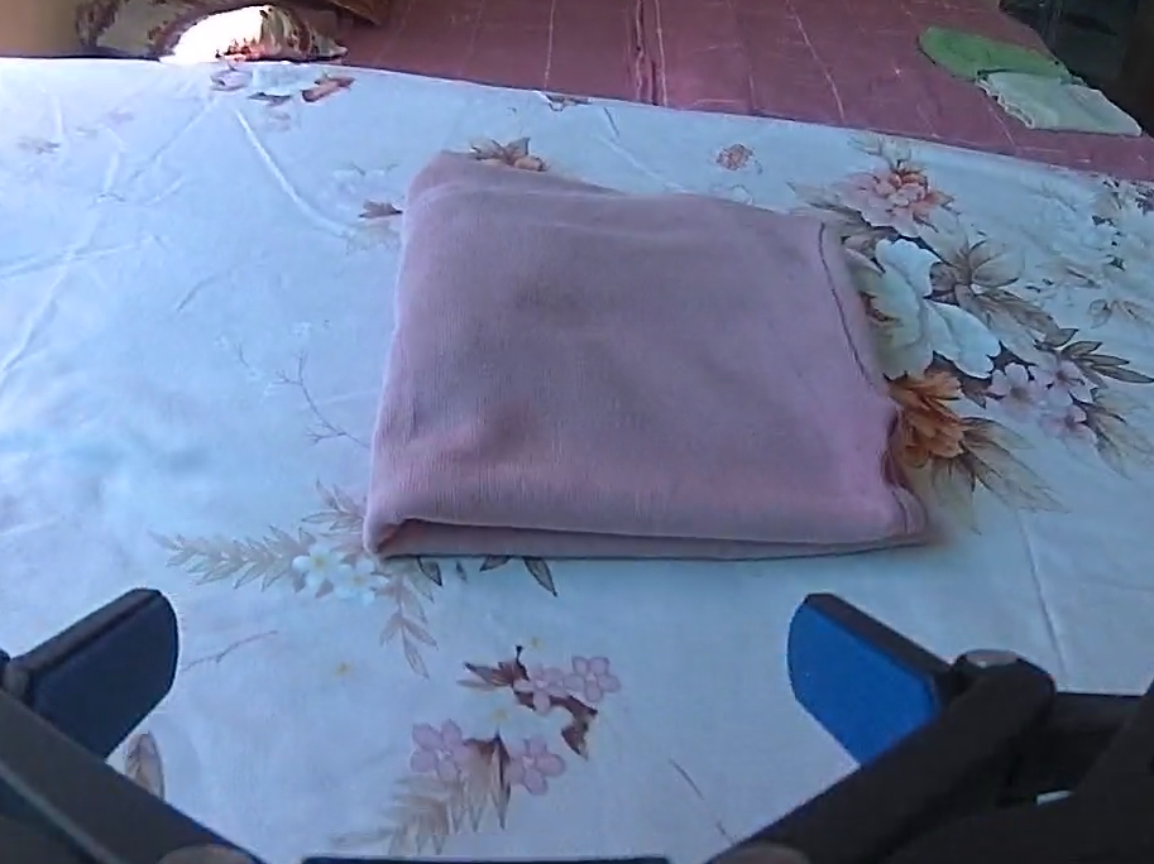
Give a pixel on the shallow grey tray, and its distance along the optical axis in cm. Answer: can't see any shallow grey tray
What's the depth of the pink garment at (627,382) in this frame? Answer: about 43cm
